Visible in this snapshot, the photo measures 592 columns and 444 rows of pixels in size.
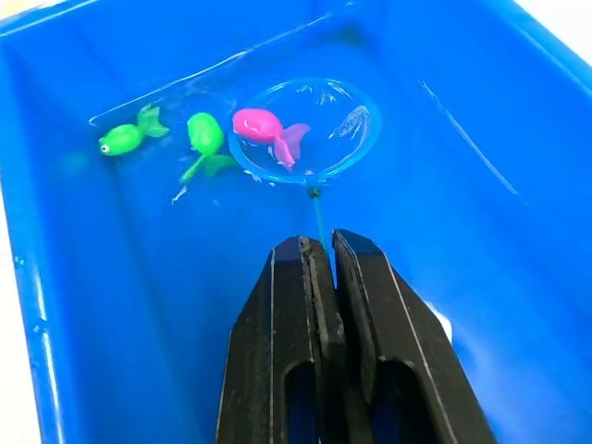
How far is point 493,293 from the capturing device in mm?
139

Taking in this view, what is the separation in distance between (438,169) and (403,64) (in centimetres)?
6.3

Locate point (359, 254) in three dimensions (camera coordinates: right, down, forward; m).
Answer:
(0.013, 0.008, 0.075)

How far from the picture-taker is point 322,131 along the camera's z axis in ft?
0.554

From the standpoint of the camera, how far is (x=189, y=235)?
0.540ft

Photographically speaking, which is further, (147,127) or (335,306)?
(147,127)

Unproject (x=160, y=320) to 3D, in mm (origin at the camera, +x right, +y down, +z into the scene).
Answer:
(-54, 42, 147)

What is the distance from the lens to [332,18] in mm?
205

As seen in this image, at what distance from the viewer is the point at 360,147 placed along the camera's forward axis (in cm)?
16.2

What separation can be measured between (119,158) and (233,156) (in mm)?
60

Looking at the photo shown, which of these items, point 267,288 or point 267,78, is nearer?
point 267,288

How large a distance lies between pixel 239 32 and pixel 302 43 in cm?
3.5

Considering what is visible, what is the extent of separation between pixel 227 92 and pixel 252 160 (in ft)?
0.173

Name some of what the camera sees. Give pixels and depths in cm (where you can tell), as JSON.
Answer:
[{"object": "net", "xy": [304, 132]}, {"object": "green fish", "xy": [205, 138], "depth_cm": 17.6}]

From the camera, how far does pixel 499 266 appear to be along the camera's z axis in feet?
0.470

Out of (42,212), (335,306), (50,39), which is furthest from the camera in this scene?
(50,39)

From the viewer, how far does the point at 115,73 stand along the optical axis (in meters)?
0.184

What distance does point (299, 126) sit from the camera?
6.60 inches
